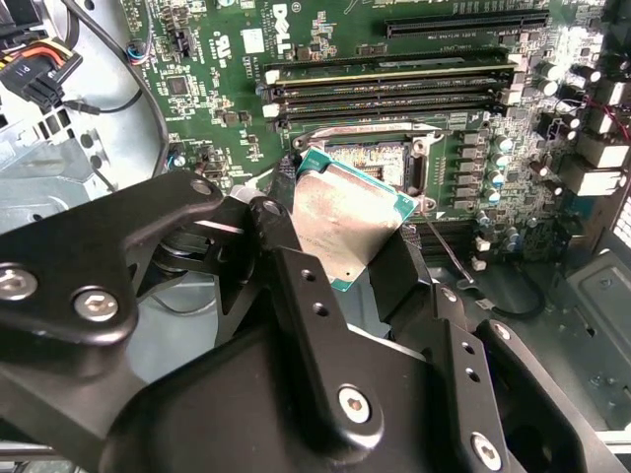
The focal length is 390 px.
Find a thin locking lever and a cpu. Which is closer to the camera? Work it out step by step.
Thin locking lever: at (449, 251), depth ≈ 31.4 cm
Cpu: at (345, 221), depth ≈ 14.0 cm
Compare the depths: 14.0 < 31.4
Closer to the camera: cpu
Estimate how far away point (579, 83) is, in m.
0.24
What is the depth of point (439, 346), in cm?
9.3
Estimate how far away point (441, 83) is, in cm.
24.2
